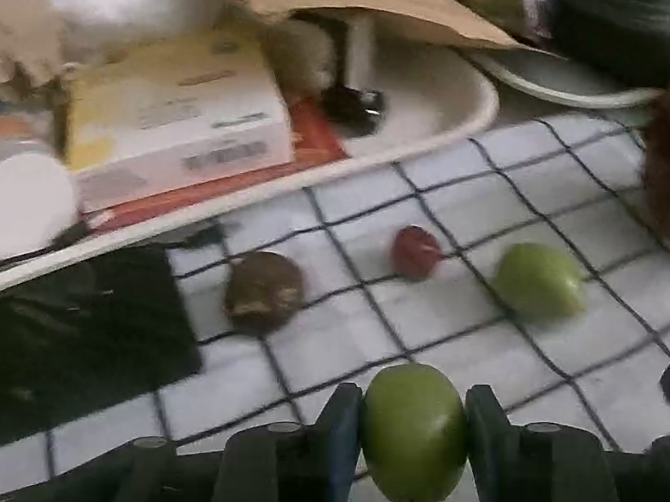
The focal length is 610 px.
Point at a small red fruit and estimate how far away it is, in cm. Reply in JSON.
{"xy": [417, 252], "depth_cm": 24.7}
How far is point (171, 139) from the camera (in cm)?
26.2
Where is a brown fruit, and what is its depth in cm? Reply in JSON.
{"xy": [263, 290], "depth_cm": 22.4}
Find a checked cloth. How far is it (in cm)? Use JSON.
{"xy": [584, 370], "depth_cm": 22.2}
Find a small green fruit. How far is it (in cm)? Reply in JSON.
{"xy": [414, 436], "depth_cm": 13.3}
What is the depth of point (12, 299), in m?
0.217
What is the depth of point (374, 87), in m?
0.349
